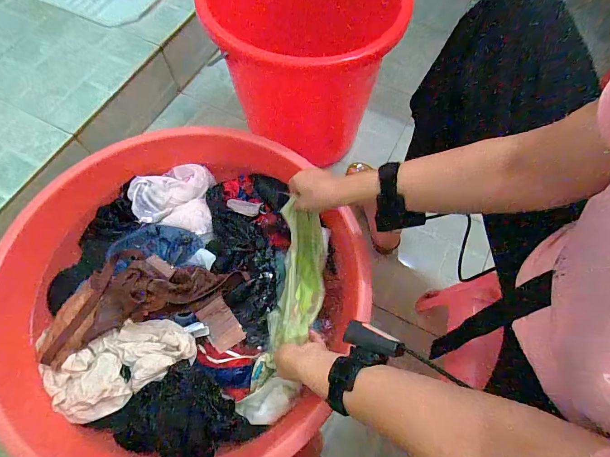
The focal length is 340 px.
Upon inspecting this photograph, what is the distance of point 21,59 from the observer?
2.521ft

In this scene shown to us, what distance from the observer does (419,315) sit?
701 mm

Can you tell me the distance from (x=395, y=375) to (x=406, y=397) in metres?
0.04

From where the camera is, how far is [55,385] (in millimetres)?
512

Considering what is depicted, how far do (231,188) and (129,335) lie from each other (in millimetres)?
306

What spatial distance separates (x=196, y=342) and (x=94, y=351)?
154 millimetres

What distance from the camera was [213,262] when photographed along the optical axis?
1.944 feet

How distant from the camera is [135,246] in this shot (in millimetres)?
590

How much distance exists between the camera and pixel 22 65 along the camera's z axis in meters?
0.76

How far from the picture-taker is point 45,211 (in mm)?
588

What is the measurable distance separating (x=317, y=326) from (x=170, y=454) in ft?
0.93

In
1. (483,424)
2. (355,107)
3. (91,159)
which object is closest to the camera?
(483,424)

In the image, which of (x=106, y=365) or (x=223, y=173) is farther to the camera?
(x=223, y=173)

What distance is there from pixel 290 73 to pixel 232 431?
553 mm

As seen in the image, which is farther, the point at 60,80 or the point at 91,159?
the point at 60,80

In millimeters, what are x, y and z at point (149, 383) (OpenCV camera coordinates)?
(-239, 239, 518)

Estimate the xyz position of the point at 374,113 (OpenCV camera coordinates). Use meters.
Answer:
(0.186, -0.305, 0.915)

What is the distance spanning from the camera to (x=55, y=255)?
60.2 cm

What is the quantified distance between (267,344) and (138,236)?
29.6 cm

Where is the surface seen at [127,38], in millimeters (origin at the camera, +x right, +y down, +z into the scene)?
(-411, -438, 807)

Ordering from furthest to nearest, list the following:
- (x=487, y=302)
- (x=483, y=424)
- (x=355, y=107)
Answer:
(x=355, y=107), (x=487, y=302), (x=483, y=424)

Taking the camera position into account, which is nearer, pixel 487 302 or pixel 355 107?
pixel 487 302

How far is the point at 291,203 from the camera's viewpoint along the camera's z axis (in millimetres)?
564
